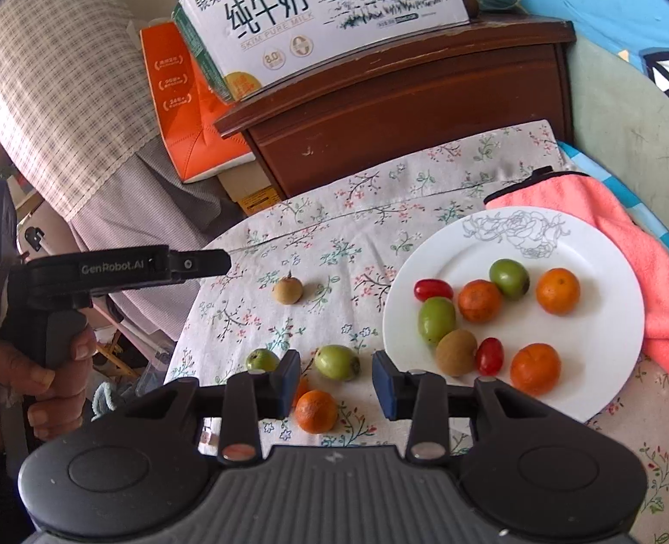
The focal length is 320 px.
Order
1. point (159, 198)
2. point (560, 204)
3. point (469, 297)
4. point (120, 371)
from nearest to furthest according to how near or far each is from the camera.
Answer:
point (469, 297), point (560, 204), point (159, 198), point (120, 371)

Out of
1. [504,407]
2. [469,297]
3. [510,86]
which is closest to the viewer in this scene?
[504,407]

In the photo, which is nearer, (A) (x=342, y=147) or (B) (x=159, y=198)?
(A) (x=342, y=147)

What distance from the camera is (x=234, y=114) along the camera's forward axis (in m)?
0.358

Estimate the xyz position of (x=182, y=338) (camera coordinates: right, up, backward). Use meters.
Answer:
(-0.191, -0.081, -0.364)

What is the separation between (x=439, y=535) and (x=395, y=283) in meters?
0.236

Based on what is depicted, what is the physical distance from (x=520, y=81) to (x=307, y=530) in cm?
45.6

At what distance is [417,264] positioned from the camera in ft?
0.886

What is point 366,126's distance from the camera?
0.375 m

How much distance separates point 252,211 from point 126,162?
0.279 m

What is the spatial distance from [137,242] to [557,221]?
66.1 centimetres

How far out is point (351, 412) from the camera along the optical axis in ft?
0.700

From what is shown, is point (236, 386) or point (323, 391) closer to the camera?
point (236, 386)

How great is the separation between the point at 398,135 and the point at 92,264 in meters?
0.365

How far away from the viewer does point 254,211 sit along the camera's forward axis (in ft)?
2.102

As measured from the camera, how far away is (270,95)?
1.102 ft

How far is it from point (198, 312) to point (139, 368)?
619 mm

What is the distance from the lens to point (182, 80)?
18.21 inches

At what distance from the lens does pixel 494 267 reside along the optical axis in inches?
8.49

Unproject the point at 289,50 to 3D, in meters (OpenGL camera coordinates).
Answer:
(-0.059, 0.292, -0.347)

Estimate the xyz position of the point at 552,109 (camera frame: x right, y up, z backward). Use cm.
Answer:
(29.7, 22.4, -32.1)

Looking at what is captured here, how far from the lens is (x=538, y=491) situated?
0.038m
